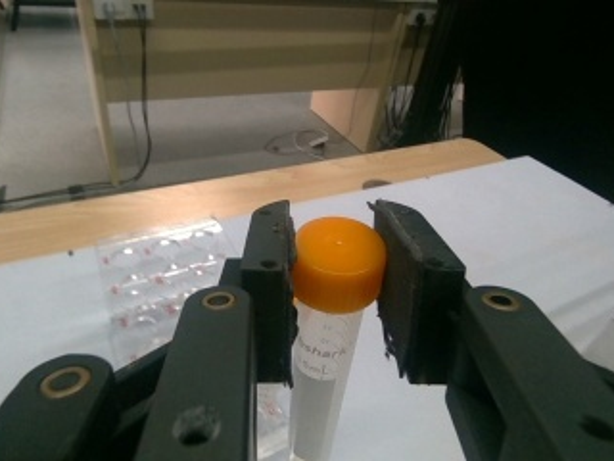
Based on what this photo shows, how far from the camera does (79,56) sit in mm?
2626

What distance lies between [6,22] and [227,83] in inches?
107.19

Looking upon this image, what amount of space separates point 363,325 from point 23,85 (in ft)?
8.53

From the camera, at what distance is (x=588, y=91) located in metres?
1.07

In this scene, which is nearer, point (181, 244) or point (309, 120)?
point (181, 244)

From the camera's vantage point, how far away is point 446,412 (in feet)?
0.90

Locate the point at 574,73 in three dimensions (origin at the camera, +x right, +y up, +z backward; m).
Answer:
(0.686, 0.402, -1.092)

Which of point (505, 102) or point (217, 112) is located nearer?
point (505, 102)

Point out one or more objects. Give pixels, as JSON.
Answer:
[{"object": "tube", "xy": [327, 333]}, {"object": "clear rack", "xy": [160, 275]}]

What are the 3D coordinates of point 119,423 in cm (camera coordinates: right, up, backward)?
(-2.7, -2.8, -5.9)

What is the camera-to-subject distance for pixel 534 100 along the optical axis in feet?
4.01

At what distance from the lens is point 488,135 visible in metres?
1.41

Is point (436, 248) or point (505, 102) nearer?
point (436, 248)

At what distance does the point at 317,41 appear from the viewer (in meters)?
1.56

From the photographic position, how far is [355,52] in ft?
5.41

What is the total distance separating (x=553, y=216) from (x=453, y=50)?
110.4 cm

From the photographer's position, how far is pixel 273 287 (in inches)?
3.02

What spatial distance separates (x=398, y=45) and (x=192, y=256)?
168.5 centimetres
